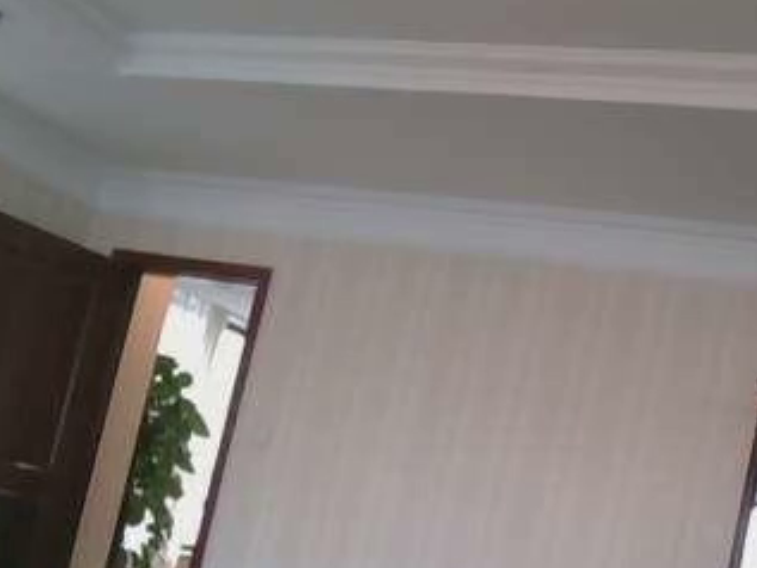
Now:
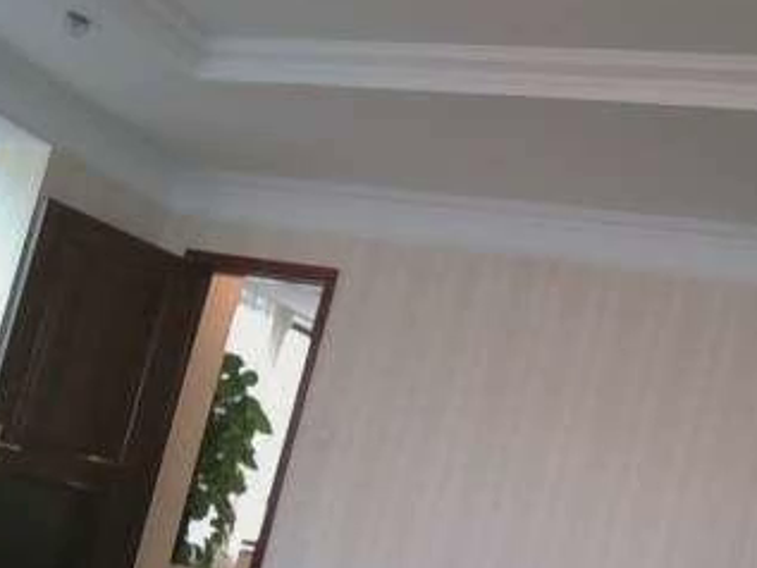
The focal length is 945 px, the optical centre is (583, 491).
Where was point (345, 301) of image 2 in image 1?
[279, 301]
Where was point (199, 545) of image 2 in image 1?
[135, 551]
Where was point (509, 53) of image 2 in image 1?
[439, 49]
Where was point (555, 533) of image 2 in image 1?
[497, 530]
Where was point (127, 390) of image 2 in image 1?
[55, 394]
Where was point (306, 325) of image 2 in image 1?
[241, 326]
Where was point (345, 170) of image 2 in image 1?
[276, 168]
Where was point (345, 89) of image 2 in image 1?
[272, 85]
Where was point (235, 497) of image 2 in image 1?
[172, 501]
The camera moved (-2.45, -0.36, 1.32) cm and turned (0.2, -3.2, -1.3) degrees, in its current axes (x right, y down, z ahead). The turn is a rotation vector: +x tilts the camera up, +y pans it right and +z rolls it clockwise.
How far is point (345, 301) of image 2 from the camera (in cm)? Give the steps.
Match in image 1: (279, 301)
Lens distortion: small
Corrected for the turn = (279, 301) rotated by (-0.2, 3.2, 1.3) degrees = (341, 301)
Parallax in x = 341 - 345 = -4 px, too small to triangulate
Depth by eye: about 442.6 cm
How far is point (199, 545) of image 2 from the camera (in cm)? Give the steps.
Match in image 1: (135, 551)
Lens distortion: small
Corrected for the turn = (135, 551) rotated by (-0.2, 3.2, 1.3) degrees = (197, 543)
Parallax in x = 197 - 199 = -2 px, too small to triangulate
Depth by eye: about 557.4 cm
